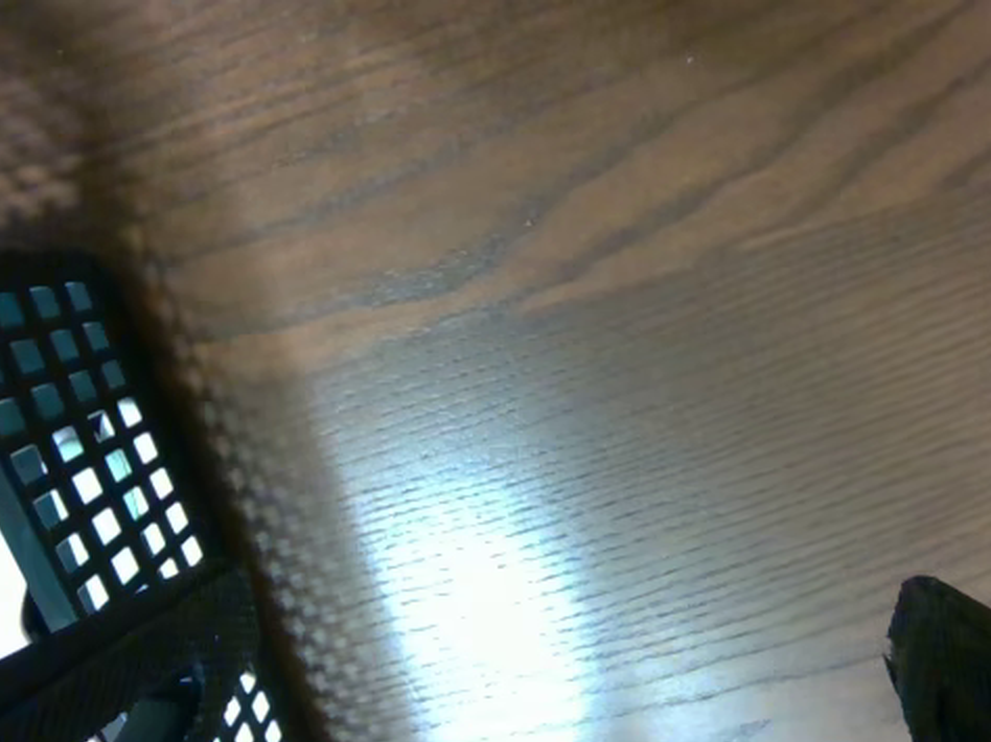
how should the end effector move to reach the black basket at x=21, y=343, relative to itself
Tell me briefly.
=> Shift 13.9 cm left, 0.7 cm up and 8.5 cm forward.
